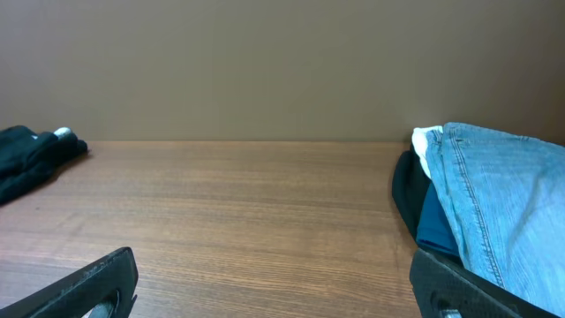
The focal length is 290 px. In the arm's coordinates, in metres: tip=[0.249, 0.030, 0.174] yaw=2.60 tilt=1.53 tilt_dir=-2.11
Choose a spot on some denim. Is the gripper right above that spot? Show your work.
Denim: at (497, 170)
Going straight down, the gripper lands: below the picture
Gap right in the picture ≈ 0.295 m
Gap up in the picture ≈ 0.279 m
Picture right, in the arm's axes = (cos(yaw), sin(yaw)) = (cos(2.60), sin(2.60)) = (-0.857, 0.516)
Picture up, in the arm's axes = (-sin(yaw), cos(yaw)) = (-0.516, -0.857)
Move = gap right * picture right + gap up * picture up = 0.295 * (-0.857, 0.516) + 0.279 * (-0.516, -0.857) = (-0.397, -0.087) m
Goal = tip + move = (0.249, 0.030) + (-0.397, -0.087) = (-0.148, -0.057) m
Distance to move = sqrt((-0.397)^2 + (-0.087)^2) = 0.406 m
Lined up (within 0.02 m)? 0.406 >= 0.02, so no
